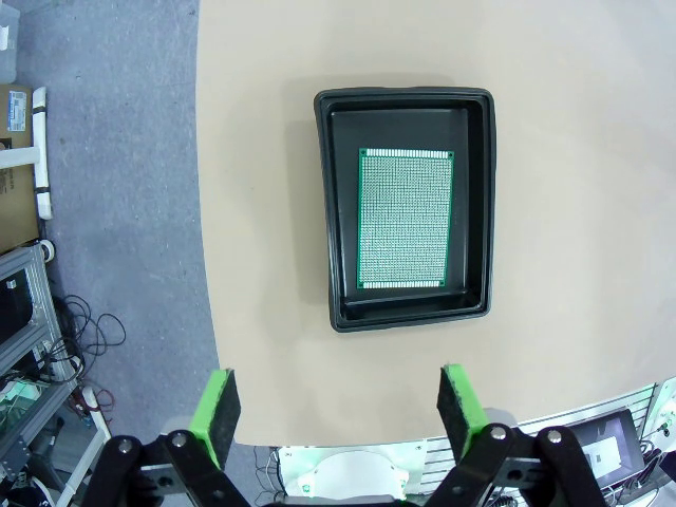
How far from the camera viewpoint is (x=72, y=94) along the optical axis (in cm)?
100.3

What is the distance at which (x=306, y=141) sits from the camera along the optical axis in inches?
11.54

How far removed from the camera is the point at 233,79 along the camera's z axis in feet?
0.90

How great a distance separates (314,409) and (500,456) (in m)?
0.30

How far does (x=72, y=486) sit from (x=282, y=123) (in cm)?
163.9

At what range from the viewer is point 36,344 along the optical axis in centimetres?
102.8

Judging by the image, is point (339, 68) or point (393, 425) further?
point (393, 425)

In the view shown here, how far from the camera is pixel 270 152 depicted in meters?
0.29

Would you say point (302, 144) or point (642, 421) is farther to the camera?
point (642, 421)

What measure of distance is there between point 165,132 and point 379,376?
1.06 m

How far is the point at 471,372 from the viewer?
0.37 meters

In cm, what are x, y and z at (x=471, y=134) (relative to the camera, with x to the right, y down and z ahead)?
(11.0, -10.2, 28.9)

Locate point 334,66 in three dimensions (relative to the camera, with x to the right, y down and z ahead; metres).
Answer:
(-0.003, -0.153, 0.276)

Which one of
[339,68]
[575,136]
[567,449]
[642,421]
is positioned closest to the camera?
[567,449]

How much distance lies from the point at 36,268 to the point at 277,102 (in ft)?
4.05

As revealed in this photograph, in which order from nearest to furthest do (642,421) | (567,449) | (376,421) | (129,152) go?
(567,449), (376,421), (642,421), (129,152)

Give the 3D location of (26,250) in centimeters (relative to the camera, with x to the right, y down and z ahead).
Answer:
(-102.9, -2.6, 96.3)

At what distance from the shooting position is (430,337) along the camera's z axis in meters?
0.35

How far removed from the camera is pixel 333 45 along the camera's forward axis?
0.27 metres

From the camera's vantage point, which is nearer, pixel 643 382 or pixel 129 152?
pixel 643 382

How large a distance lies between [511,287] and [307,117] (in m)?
0.24

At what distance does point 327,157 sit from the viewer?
0.27 metres

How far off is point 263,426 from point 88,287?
1.19 metres
